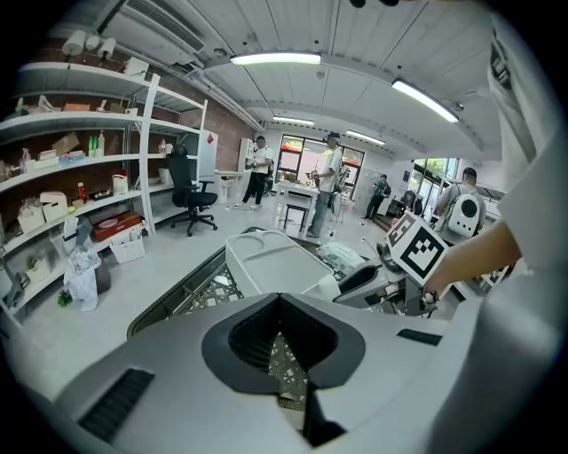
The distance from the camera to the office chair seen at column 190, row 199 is 1505 millimeters.
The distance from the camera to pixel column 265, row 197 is 4266 millimeters.
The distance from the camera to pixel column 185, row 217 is 1899 millimeters.
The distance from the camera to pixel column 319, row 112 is 2752 millimeters.
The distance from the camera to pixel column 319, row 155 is 4500 millimeters.
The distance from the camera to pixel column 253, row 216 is 2629 millimeters.
